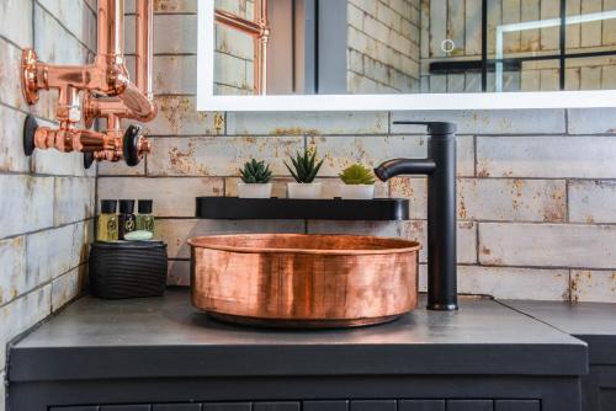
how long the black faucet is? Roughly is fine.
roughly 0.3 m
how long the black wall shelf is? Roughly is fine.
roughly 0.4 m
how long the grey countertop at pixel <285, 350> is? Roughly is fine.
roughly 0.8 m
